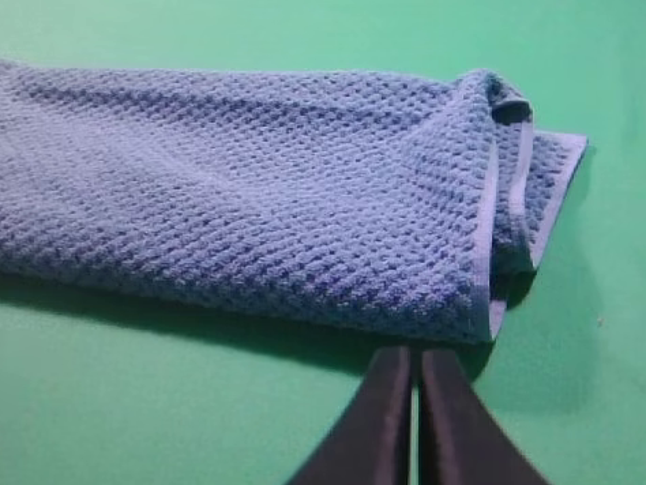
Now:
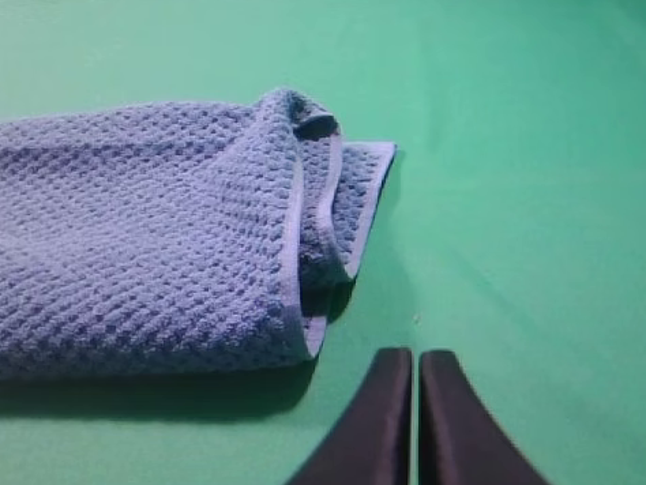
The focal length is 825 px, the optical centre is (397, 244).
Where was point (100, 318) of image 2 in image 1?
[301, 266]
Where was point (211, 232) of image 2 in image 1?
[404, 201]
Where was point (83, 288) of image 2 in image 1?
[288, 236]
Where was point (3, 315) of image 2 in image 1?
[217, 249]
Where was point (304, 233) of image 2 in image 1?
[496, 216]
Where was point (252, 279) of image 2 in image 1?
[444, 254]
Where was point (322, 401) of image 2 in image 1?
[494, 379]
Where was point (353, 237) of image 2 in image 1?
[538, 227]
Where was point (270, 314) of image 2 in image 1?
[460, 290]
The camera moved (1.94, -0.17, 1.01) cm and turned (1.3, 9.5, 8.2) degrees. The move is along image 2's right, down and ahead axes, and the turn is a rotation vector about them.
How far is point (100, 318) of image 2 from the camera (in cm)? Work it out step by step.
Match in image 1: (301, 266)
Lens distortion: small
Without the rotation = (301, 266) rotated by (-1.3, -9.5, -8.2) degrees = (164, 310)
Parallax in x = 164 - 100 = 64 px
Pixels from centre = 164 - 397 = -233 px
Depth = (focal length × move right - pixels from centre × move ahead) / parallax = (825 × 1.94 - (-233) × 1.01) / 64 = (1600.5 - (-235.33)) / 64 = 1835.83 / 64 = 28.7 cm
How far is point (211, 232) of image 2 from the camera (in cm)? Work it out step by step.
Match in image 1: (404, 201)
Lens distortion: small
Without the rotation = (404, 201) rotated by (-1.3, -9.5, -8.2) degrees = (262, 229)
Parallax in x = 262 - 211 = 51 px
Pixels from centre = 262 - 397 = -135 px
Depth = (focal length × move right - pixels from centre × move ahead) / parallax = (825 × 1.94 - (-135) × 1.01) / 51 = (1600.5 - (-136.35)) / 51 = 1736.85 / 51 = 34.1 cm
